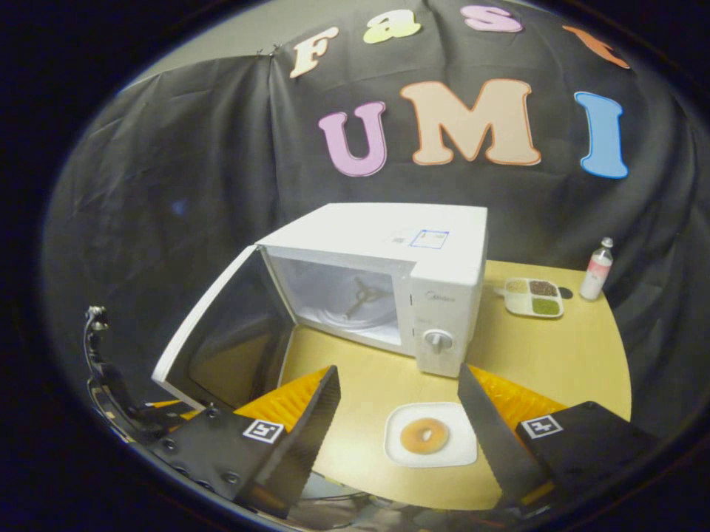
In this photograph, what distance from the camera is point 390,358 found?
0.433 meters

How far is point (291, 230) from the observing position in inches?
20.18

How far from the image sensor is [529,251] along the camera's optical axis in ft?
1.815

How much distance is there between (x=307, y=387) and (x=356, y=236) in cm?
31.1

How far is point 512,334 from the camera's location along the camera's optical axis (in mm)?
390

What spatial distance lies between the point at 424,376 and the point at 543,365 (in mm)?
234

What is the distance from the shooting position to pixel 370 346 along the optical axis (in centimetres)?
47.6

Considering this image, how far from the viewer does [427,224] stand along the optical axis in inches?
15.35

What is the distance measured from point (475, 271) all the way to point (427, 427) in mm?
274

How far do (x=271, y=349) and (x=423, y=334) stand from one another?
13.58 inches

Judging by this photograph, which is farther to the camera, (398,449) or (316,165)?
(316,165)

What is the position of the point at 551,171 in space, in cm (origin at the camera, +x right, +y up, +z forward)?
(48.3, 29.0, 39.7)

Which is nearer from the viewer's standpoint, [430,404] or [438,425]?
[438,425]

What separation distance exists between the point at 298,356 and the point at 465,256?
429 millimetres

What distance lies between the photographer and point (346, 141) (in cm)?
69.7

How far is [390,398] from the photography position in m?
0.349

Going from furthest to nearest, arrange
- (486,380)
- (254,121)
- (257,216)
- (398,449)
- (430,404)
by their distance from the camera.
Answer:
(257,216)
(254,121)
(430,404)
(398,449)
(486,380)

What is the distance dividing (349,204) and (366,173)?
0.628 feet

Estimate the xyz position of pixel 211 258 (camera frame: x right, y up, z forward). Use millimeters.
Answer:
(-622, 38, 877)

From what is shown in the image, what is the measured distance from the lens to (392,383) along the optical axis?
379 mm

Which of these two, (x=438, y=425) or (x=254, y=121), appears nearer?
(x=438, y=425)

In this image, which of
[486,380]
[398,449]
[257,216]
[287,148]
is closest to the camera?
[486,380]

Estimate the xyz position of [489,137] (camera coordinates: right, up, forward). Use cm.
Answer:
(32.5, 38.7, 45.0)
